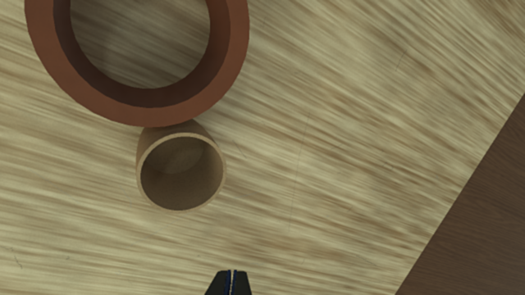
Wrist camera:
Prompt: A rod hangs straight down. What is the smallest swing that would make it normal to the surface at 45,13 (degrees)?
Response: 0°.

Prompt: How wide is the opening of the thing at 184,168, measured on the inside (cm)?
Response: 4.4 centimetres.

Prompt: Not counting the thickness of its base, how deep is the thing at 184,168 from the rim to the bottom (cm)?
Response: 4.5 centimetres.

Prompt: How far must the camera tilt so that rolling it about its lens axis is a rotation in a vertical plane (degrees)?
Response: 60°.

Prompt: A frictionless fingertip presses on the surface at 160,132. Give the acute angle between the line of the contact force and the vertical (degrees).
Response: 89°.

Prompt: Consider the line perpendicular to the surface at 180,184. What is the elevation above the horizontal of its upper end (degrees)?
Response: 4°.

